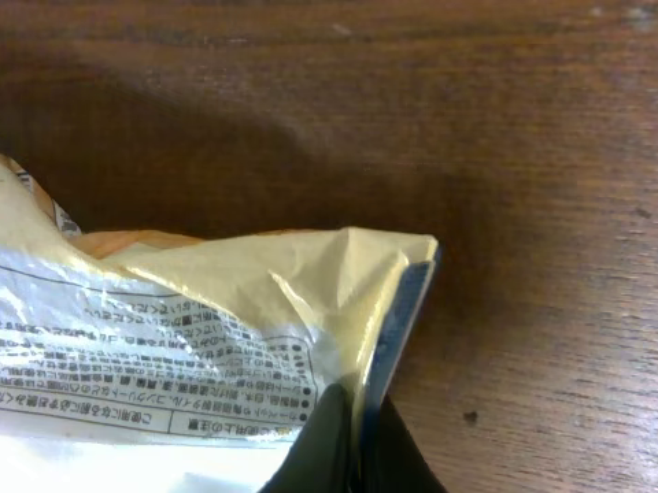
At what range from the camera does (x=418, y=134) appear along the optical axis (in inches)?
2.96

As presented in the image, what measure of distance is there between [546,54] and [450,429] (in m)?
0.07

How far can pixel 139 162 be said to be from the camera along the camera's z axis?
0.327 ft

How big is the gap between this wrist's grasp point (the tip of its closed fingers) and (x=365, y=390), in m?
0.01

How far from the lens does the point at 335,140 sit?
0.08 meters

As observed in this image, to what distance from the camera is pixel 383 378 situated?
85mm

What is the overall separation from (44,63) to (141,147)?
0.03 meters

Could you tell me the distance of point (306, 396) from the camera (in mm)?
95

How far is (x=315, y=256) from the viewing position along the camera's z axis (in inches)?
3.36

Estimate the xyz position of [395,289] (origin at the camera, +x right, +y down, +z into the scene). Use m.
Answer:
(0.012, 0.008, 0.082)

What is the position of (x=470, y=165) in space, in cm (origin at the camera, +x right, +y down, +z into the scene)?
(2.4, -1.4, 7.3)

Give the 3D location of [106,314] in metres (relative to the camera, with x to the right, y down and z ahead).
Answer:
(-0.050, 0.015, 0.102)

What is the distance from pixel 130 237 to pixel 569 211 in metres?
0.09

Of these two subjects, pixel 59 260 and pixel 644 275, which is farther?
pixel 59 260

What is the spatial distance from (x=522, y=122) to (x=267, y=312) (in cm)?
5.9

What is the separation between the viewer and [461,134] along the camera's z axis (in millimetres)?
73

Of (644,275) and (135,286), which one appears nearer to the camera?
(644,275)

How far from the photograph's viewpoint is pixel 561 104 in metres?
0.07

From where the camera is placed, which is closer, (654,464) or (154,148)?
(654,464)

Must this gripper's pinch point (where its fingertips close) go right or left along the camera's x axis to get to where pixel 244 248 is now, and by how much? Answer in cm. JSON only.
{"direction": "left", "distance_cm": 2.2}

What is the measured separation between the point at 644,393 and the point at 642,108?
0.158 ft

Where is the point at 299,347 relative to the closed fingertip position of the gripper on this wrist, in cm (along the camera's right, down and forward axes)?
(-1.1, -1.4, -0.3)

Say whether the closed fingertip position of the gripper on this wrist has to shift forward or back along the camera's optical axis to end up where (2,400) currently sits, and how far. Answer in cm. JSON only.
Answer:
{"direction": "forward", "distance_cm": 2.1}

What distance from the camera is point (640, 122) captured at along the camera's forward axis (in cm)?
6.2

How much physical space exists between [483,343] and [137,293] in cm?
7.2
